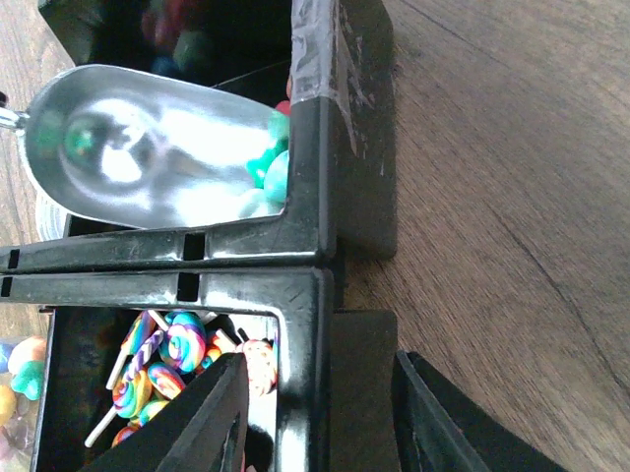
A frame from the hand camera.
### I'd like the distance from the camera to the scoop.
From the viewpoint of this photo, the scoop is 15.2cm away.

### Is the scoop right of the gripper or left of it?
The lateral correction needed for the scoop is to the left.

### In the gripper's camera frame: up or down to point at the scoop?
Aiming the end effector at the scoop requires, in the camera image, a move up.

